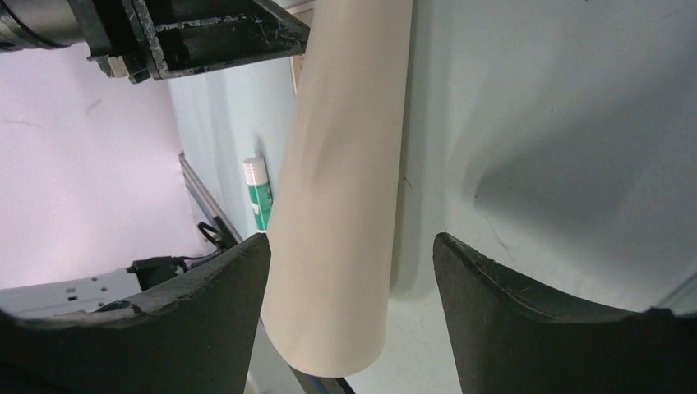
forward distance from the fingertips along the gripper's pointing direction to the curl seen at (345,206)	1.6 cm
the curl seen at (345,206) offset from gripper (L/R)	0.2 cm to the left
